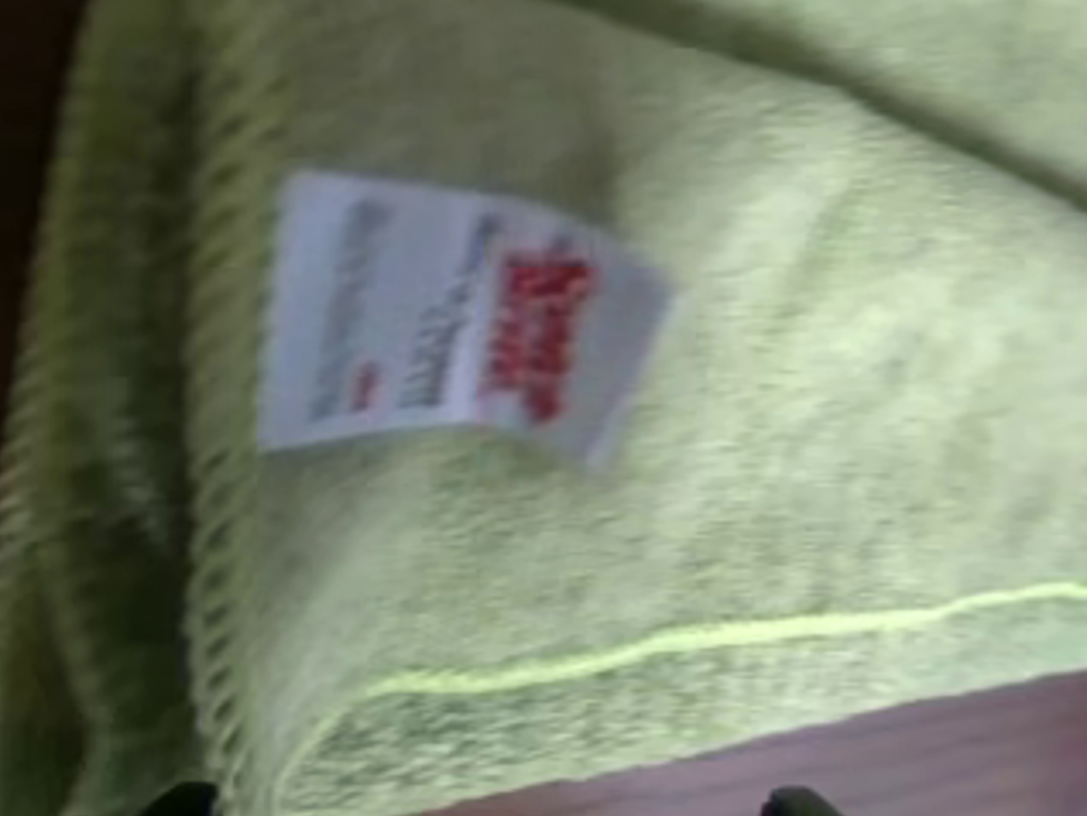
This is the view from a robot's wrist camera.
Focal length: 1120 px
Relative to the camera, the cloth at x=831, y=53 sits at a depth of 14.5 centimetres.
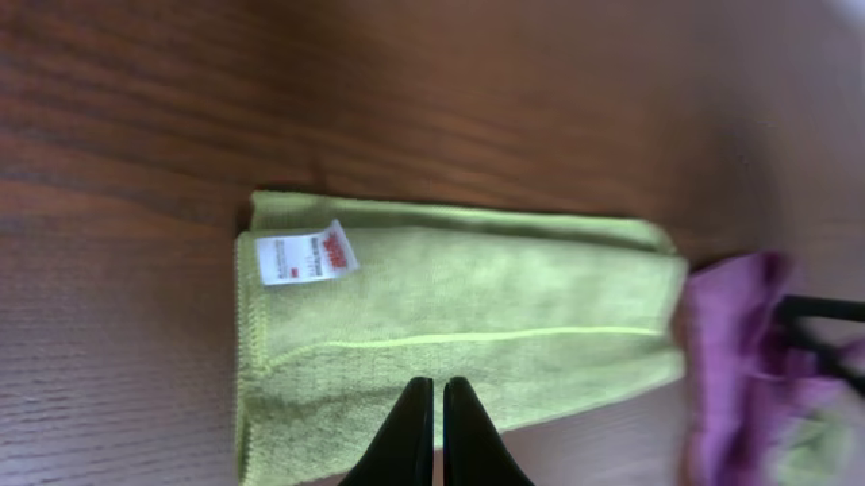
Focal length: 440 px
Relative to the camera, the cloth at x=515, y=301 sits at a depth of 25.3 centimetres.
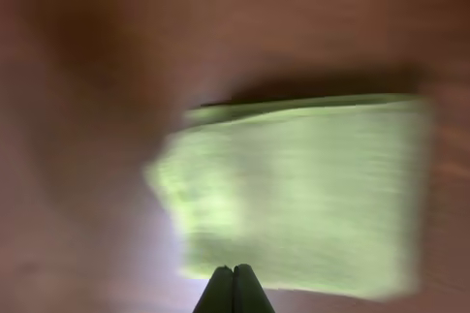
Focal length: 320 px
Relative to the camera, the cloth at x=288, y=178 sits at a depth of 22.8 centimetres.
